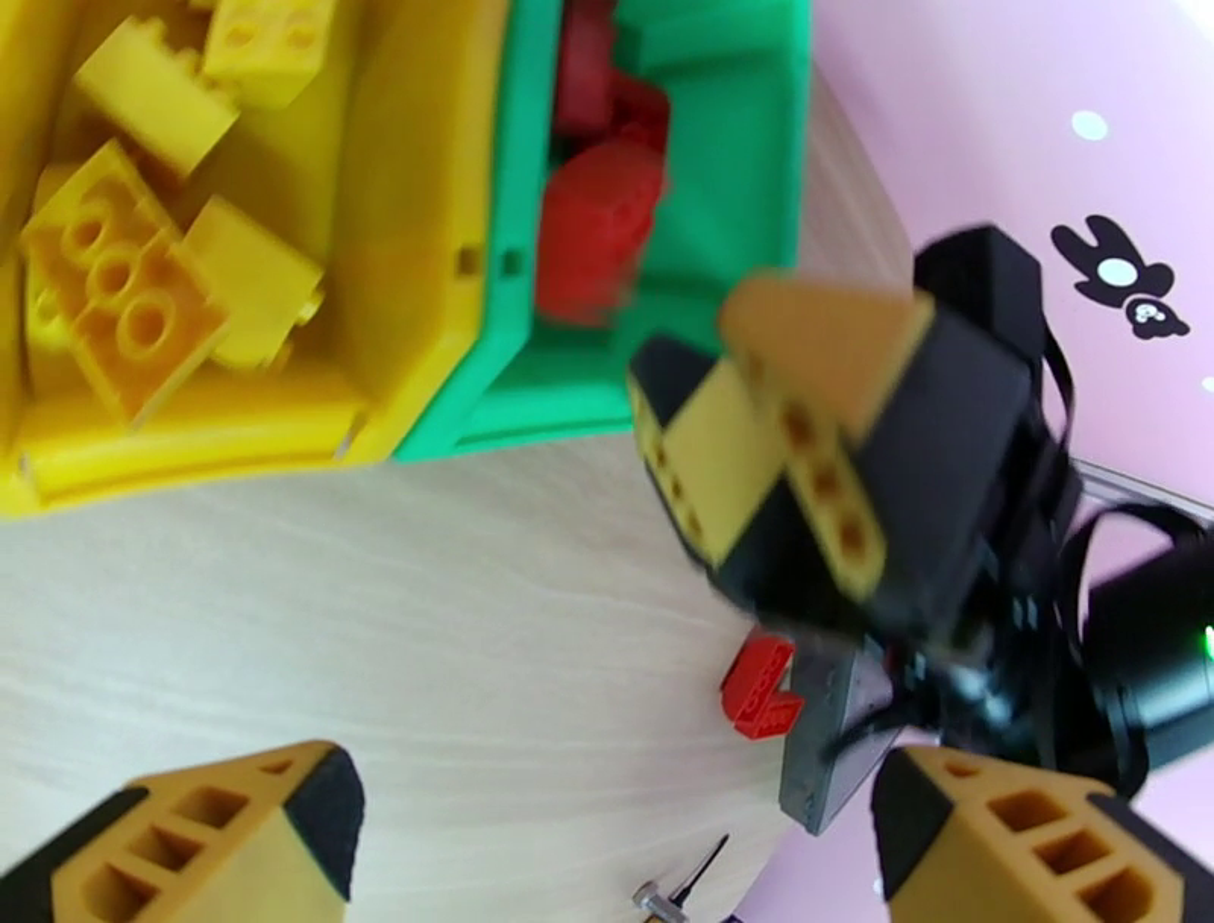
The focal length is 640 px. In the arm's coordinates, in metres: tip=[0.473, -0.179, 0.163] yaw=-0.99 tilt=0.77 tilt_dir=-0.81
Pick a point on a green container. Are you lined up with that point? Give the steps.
Green container: pixel (730, 59)
Where the gripper would land if it went straight down: (302, 504)
Gap right in the picture ≈ 0.145 m
Gap up in the picture ≈ 0.151 m
Picture right, in the arm's axes = (cos(yaw), sin(yaw)) = (cos(-0.99), sin(-0.99)) = (0.549, -0.836)
Picture up, in the arm's axes = (-sin(yaw), cos(yaw)) = (0.836, 0.549)
Move = gap right × picture right + gap up × picture up = 0.145 × (0.549, -0.836) + 0.151 × (0.836, 0.549) = (0.206, -0.038) m
Goal = tip + move = (0.473, -0.179) + (0.206, -0.038) = (0.679, -0.217) m
Length of the move = √(0.206² + (-0.038)²) = 0.209 m
Lined up (within 0.02 m)? 0.209 ≥ 0.02, so no
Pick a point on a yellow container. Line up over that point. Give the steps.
Yellow container: pixel (369, 175)
Where the gripper would land if it went straight down: (302, 504)
Gap right in the picture ≈ 0.018 m
Gap up in the picture ≈ 0.099 m
Picture right, in the arm's axes = (cos(yaw), sin(yaw)) = (cos(-0.99), sin(-0.99)) = (0.549, -0.836)
Picture up, in the arm's axes = (-sin(yaw), cos(yaw)) = (0.836, 0.549)
Move = gap right × picture right + gap up × picture up = 0.018 × (0.549, -0.836) + 0.099 × (0.836, 0.549) = (0.093, 0.039) m
Goal = tip + move = (0.473, -0.179) + (0.093, 0.039) = (0.566, -0.140) m
Length of the move = √(0.093² + 0.039²) = 0.101 m
Lined up to begin with (within 0.02 m)? 0.101 ≥ 0.02, so no
